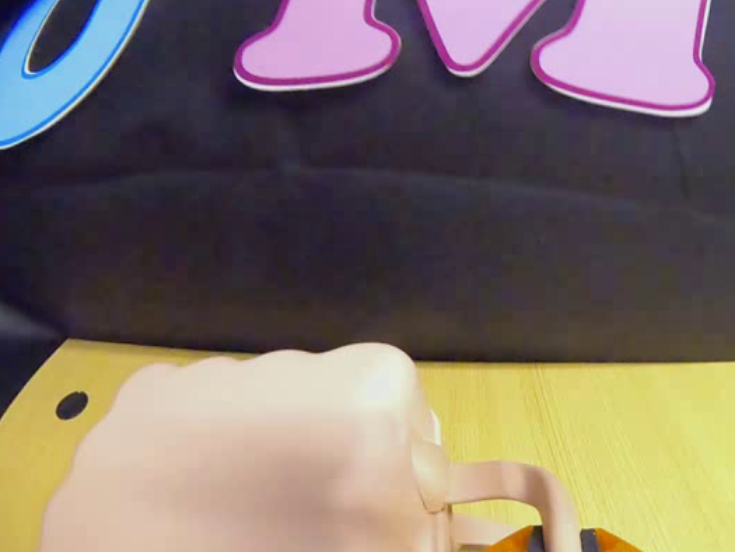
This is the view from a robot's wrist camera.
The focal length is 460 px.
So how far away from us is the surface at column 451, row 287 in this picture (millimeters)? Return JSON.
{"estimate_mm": 414}
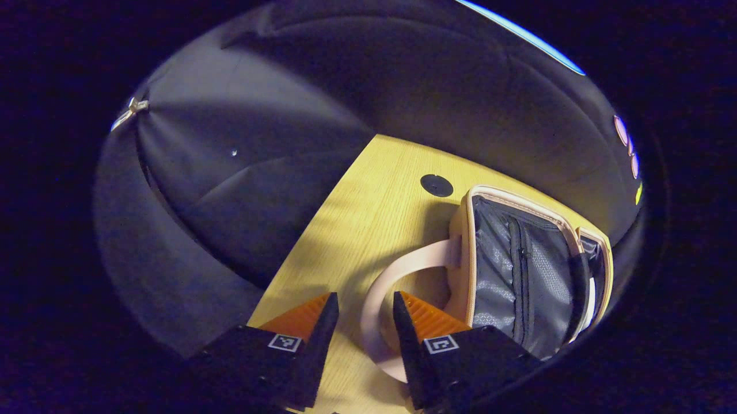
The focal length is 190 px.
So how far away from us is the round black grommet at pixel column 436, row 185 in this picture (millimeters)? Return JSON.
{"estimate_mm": 276}
